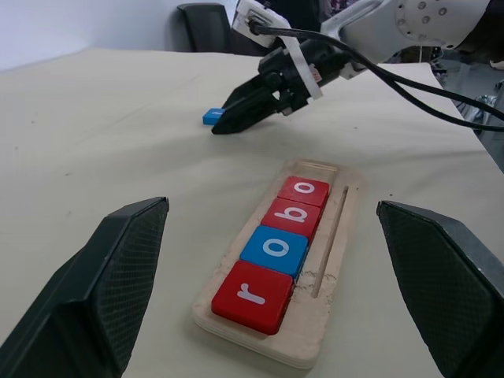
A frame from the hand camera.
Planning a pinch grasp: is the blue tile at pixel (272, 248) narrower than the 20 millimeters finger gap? No.
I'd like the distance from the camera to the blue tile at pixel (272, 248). Around 17.7 centimeters.
